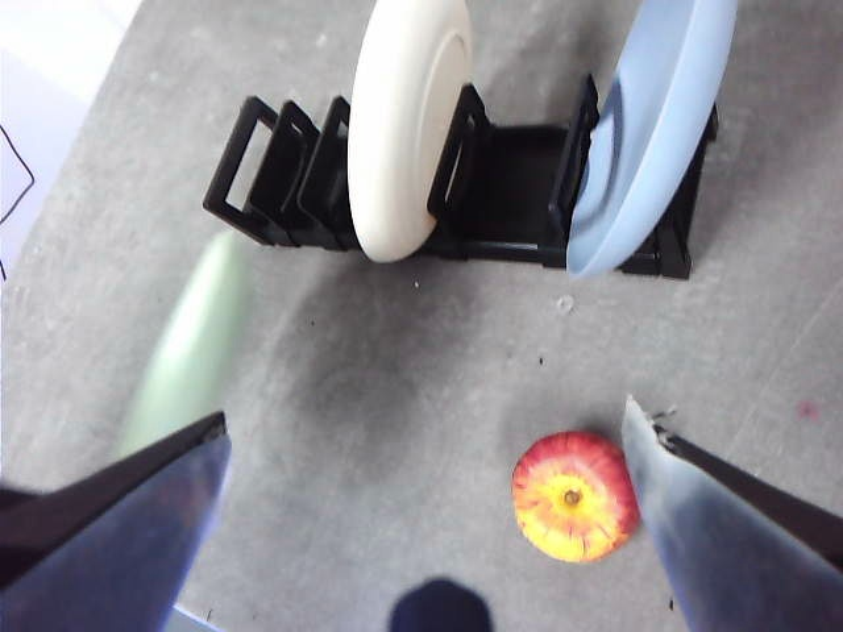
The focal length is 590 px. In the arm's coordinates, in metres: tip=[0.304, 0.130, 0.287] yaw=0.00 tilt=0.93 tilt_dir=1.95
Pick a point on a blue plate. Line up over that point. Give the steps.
Blue plate: at (652, 132)
Where the gripper would land: (611, 539)
Error right in the image ≈ 0.058 m
Error up in the image ≈ 0.149 m
Image right, in the arm's axes = (cos(yaw), sin(yaw)) = (cos(0.00), sin(0.00)) = (1.000, 0.000)
Image up, in the arm's axes = (-sin(yaw), cos(yaw)) = (0.000, 1.000)
Move = error right × image right + error up × image up = 0.058 × (1.000, 0.000) + 0.149 × (0.000, 1.000) = (0.058, 0.149) m
New position = tip + move = (0.304, 0.130) + (0.058, 0.149) = (0.362, 0.279) m
Distance to move = √(0.058² + 0.149²) = 0.160 m
Lined up before moving (within 0.02 m)? 0.160 ≥ 0.02, so no
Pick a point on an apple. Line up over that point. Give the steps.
Apple: at (569, 495)
Where the gripper would land: (611, 539)
Error right in the image ≈ -0.018 m
Error up in the image ≈ 0.022 m
Image right, in the arm's axes = (cos(yaw), sin(yaw)) = (cos(0.00), sin(0.00)) = (1.000, 0.000)
Image up, in the arm's axes = (-sin(yaw), cos(yaw)) = (0.000, 1.000)
Move = error right × image right + error up × image up = -0.018 × (1.000, 0.000) + 0.022 × (0.000, 1.000) = (-0.018, 0.022) m
New position = tip + move = (0.304, 0.130) + (-0.018, 0.022) = (0.286, 0.152) m
Distance to move = √((-0.018)² + 0.022²) = 0.028 m
Lined up before moving (within 0.02 m)? 0.028 ≥ 0.02, so no
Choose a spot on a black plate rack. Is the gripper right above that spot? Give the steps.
Black plate rack: at (514, 198)
Where the gripper would land: (611, 539)
Error right in the image ≈ -0.046 m
Error up in the image ≈ 0.251 m
Image right, in the arm's axes = (cos(yaw), sin(yaw)) = (cos(0.00), sin(0.00)) = (1.000, 0.000)
Image up, in the arm's axes = (-sin(yaw), cos(yaw)) = (0.000, 1.000)
Move = error right × image right + error up × image up = -0.046 × (1.000, 0.000) + 0.251 × (0.000, 1.000) = (-0.046, 0.251) m
New position = tip + move = (0.304, 0.130) + (-0.046, 0.251) = (0.258, 0.381) m
Distance to move = √((-0.046)² + 0.251²) = 0.255 m
Lined up (within 0.02 m)? 0.255 ≥ 0.02, so no
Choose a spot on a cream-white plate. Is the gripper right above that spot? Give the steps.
Cream-white plate: at (406, 119)
Where the gripper would land: (611, 539)
Error right in the image ≈ -0.068 m
Error up in the image ≈ 0.219 m
Image right, in the arm's axes = (cos(yaw), sin(yaw)) = (cos(0.00), sin(0.00)) = (1.000, 0.000)
Image up, in the arm's axes = (-sin(yaw), cos(yaw)) = (0.000, 1.000)
Move = error right × image right + error up × image up = -0.068 × (1.000, 0.000) + 0.219 × (0.000, 1.000) = (-0.068, 0.219) m
New position = tip + move = (0.304, 0.130) + (-0.068, 0.219) = (0.236, 0.349) m
Distance to move = √((-0.068)² + 0.219²) = 0.229 m
Lined up (within 0.02 m)? 0.229 ≥ 0.02, so no
